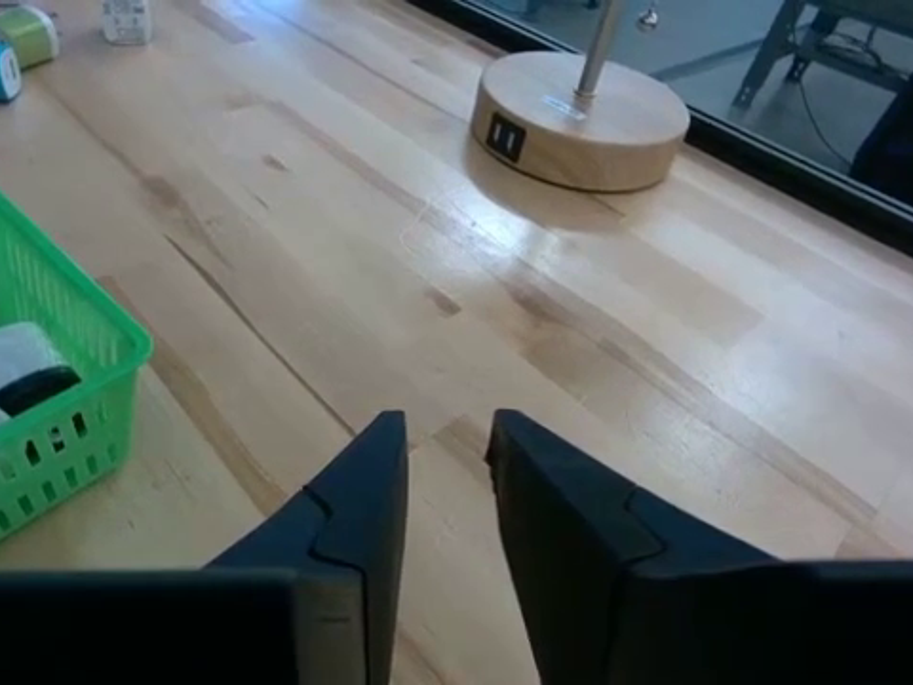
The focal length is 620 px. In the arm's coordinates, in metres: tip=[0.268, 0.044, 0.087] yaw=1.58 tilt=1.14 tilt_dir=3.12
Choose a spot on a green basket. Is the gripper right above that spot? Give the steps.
Green basket: at (82, 352)
Where the gripper would land: (414, 648)
Gap right in the image ~ -0.115 m
Gap up in the image ~ 0.080 m
Image right, in the arm's axes = (cos(yaw), sin(yaw)) = (cos(1.58), sin(1.58)) = (-0.009, 1.000)
Image up, in the arm's axes = (-sin(yaw), cos(yaw)) = (-1.000, -0.009)
Move = gap right * image right + gap up * image up = -0.115 * (-0.009, 1.000) + 0.080 * (-1.000, -0.009) = (-0.079, -0.116) m
New position = tip + move = (0.268, 0.044) + (-0.079, -0.116) = (0.189, -0.072) m
Distance to move = sqrt((-0.079)**2 + (-0.116)**2) = 0.140 m
Lined up (within 0.02 m)? 0.140 >= 0.02, so no
